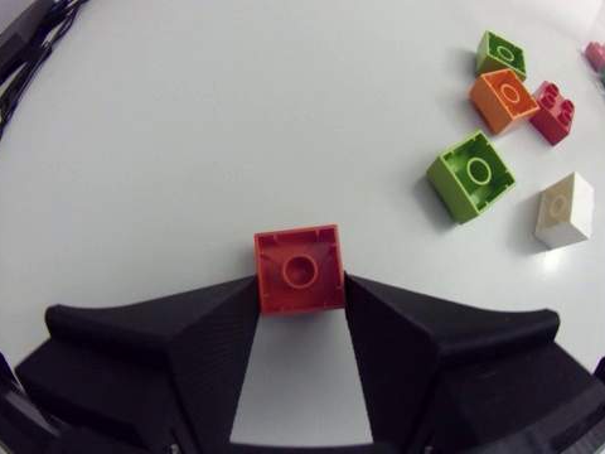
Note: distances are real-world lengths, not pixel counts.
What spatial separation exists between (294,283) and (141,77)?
0.590 feet

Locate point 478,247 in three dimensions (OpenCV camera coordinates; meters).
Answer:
(0.087, 0.012, 0.123)

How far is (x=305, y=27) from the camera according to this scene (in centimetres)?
16.1

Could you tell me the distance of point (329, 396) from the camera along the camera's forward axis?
114 millimetres

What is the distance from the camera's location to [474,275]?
0.120 metres

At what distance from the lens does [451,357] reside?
0.131 feet

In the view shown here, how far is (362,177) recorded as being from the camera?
13.5 cm

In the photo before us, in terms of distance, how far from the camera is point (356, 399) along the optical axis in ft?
0.370

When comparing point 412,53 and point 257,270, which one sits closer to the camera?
point 257,270

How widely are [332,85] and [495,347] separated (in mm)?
151

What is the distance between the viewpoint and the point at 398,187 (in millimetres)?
132

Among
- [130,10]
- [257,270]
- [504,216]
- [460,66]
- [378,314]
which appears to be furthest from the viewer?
[130,10]

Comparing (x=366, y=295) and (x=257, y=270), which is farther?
(x=257, y=270)

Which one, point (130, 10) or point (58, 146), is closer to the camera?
point (58, 146)

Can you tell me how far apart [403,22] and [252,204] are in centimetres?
17.0

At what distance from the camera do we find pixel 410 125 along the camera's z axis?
139 millimetres

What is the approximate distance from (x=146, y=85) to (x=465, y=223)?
21.6 cm

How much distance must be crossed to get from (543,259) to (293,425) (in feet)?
0.518

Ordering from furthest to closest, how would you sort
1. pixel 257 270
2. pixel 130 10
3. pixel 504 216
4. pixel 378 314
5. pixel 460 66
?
pixel 130 10, pixel 460 66, pixel 504 216, pixel 257 270, pixel 378 314

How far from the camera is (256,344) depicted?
121 mm

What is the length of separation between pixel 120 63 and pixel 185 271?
0.183 meters

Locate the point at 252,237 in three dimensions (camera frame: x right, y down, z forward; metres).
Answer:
(-0.023, 0.005, 0.132)

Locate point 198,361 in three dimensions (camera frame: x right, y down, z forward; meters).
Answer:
(-0.021, 0.028, 0.051)
